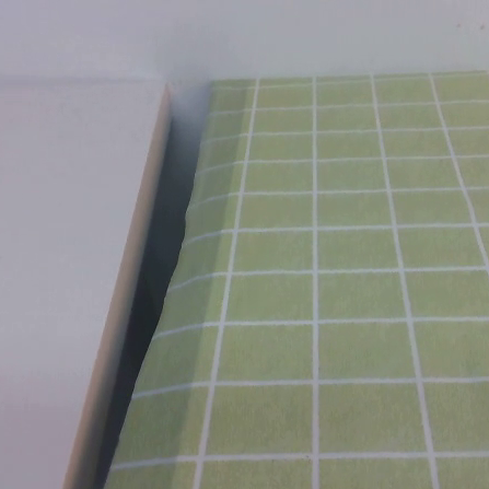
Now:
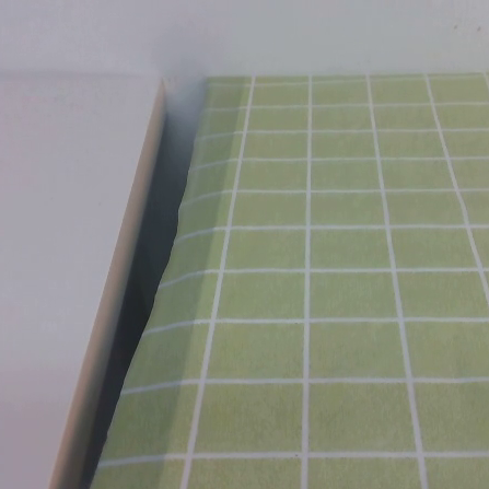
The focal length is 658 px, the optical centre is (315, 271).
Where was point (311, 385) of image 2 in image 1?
[320, 386]
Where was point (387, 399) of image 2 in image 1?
[397, 399]
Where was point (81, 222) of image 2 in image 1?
[89, 227]
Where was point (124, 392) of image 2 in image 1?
[135, 395]
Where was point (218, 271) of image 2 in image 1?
[226, 274]
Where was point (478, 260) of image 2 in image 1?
[486, 259]
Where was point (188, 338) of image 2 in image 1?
[198, 341]
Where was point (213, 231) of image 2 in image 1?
[221, 233]
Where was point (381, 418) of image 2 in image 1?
[391, 418]
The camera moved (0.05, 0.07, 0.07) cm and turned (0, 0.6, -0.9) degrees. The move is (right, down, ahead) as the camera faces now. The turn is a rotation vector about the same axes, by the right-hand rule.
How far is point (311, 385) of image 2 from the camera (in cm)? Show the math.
In image 1: (320, 386)
Lens distortion: small
With the camera's turn undone = (320, 386) rotated by (0, -0.6, 0.9) degrees = (311, 386)
Shift in y = 386 - 385 = 1 px, too small to triangulate
Estimated depth: about 31.1 cm
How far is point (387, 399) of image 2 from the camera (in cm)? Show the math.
In image 1: (397, 399)
Lens distortion: small
With the camera's turn undone = (397, 399) rotated by (0, -0.6, 0.9) degrees = (388, 400)
Shift in x = 388 - 387 = 1 px, too small to triangulate
Estimated depth: about 30.4 cm
